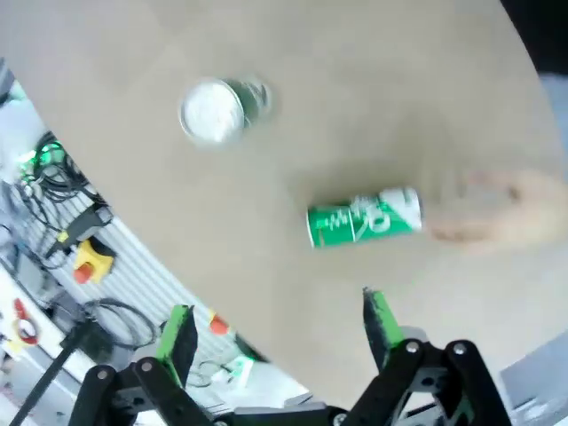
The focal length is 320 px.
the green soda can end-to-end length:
5.1 inches
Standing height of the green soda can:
2.0 inches
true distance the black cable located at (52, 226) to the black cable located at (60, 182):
5.8 inches
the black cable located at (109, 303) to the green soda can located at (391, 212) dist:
29.1 inches
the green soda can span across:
1.9 inches
